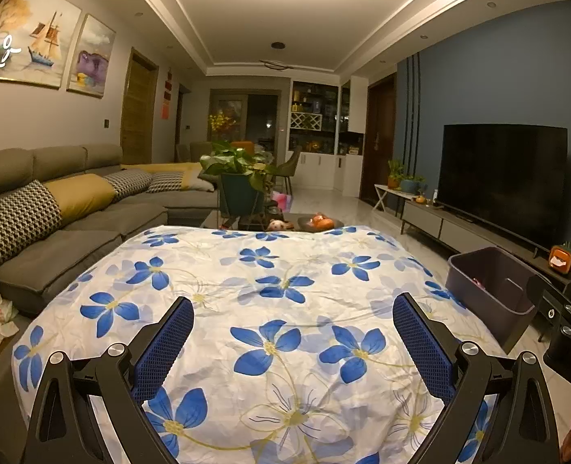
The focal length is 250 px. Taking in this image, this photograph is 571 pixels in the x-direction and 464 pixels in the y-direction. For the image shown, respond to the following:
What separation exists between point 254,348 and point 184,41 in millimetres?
4205

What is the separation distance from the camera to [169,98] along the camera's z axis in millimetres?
3599

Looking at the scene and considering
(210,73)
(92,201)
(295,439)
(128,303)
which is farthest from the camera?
(210,73)

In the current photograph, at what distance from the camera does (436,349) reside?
0.230 feet

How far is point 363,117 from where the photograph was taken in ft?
14.294

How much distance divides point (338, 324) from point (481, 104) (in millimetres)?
2581

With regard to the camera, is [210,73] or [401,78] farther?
[210,73]

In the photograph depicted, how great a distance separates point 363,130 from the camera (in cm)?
444.5

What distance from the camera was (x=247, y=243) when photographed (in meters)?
0.511

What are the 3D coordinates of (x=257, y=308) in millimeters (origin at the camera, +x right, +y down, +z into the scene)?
(-36, 97, 301)

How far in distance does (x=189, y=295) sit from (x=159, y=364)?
0.811 ft

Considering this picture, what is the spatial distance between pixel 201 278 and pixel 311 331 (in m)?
0.179

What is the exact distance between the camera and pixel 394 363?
220 millimetres

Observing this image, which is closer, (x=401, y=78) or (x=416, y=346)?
(x=416, y=346)

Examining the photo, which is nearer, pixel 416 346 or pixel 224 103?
pixel 416 346

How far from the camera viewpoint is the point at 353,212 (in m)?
3.467

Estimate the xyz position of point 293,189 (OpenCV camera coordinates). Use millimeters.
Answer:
(154, -834, 4845)

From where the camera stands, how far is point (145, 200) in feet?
5.832

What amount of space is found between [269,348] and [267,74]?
549.7 centimetres

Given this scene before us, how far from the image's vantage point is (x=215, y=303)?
0.979ft

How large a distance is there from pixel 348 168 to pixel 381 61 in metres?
2.228

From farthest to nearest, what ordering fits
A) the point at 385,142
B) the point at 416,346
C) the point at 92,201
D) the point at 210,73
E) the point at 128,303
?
the point at 210,73
the point at 385,142
the point at 92,201
the point at 128,303
the point at 416,346

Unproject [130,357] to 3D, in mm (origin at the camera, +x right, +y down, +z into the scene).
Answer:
(-55, 44, 66)
